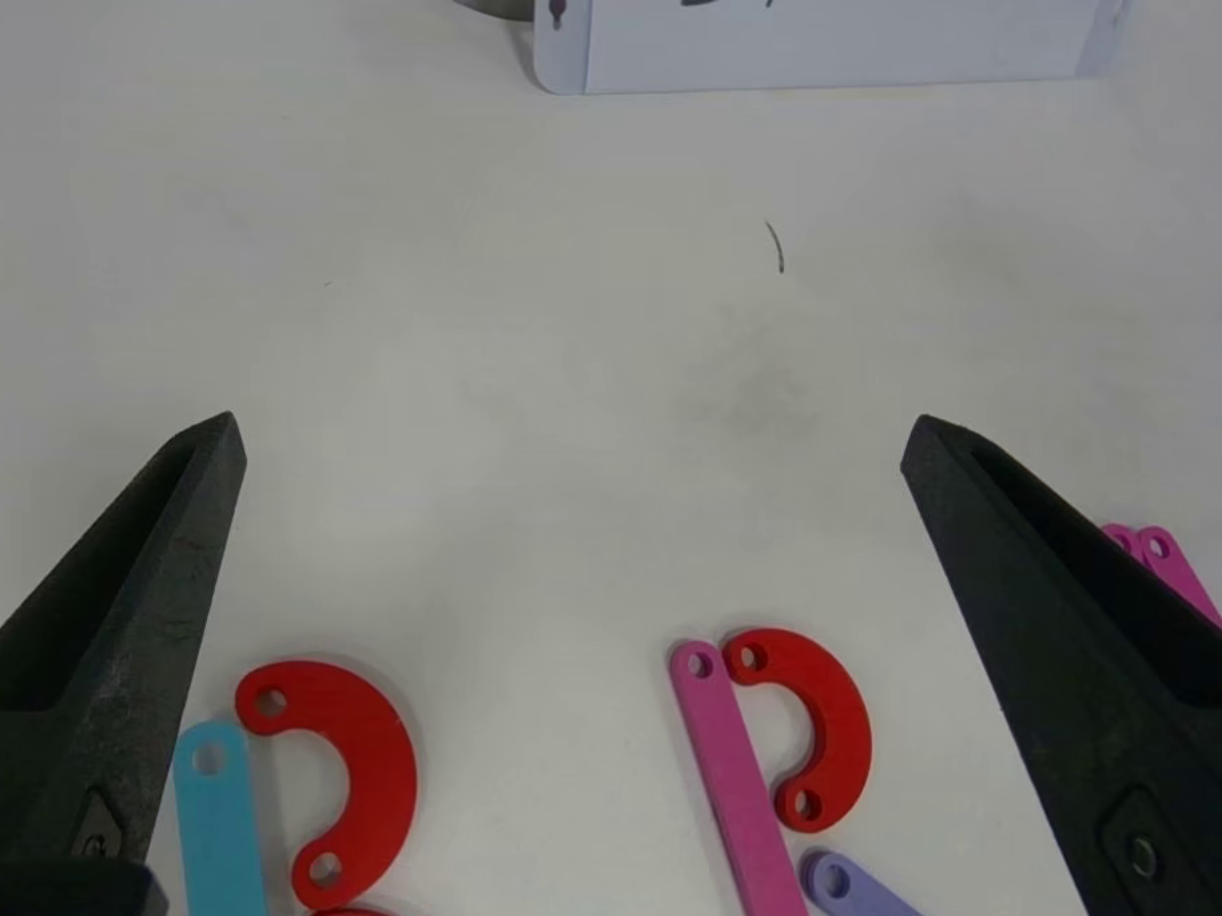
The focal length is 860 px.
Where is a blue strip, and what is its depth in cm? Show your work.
Pixel: (217, 803)
Edge pixels: (181, 834), (255, 825)
Span in pixels = sqrt((255 - 181)^2 + (834 - 825)^2) = 75 px
Real span ≈ 2.0 cm
Depth = focal length * real span / span in pixels = 860 * 2.0 / 75 = 22.9 cm
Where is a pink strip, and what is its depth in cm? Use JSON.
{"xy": [768, 885], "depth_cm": 27.0}
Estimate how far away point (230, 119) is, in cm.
34.1
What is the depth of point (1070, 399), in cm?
38.4
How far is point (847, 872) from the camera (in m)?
0.278
